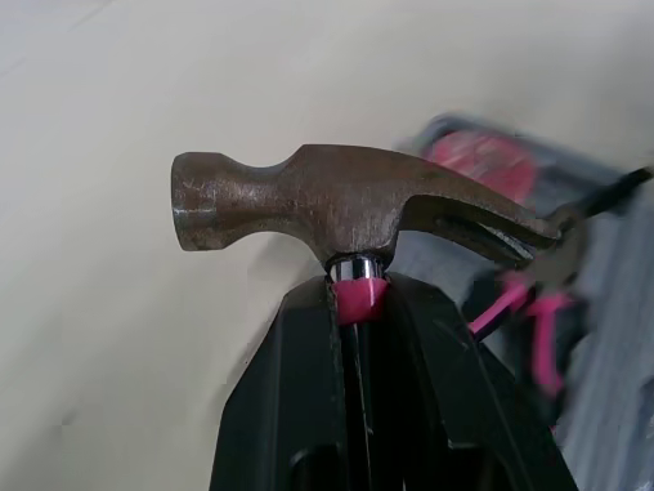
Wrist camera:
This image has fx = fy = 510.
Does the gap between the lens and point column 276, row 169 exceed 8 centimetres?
Yes.
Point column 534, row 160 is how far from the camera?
I'd estimate 27.1 centimetres.
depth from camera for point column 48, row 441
Close to 21.1 centimetres.
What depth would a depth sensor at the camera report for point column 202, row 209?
Looks like 9.9 centimetres.
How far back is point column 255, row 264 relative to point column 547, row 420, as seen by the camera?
by 6.6 centimetres
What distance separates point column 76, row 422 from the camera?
Looks like 21.5 centimetres.
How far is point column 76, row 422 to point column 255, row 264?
10.6 centimetres
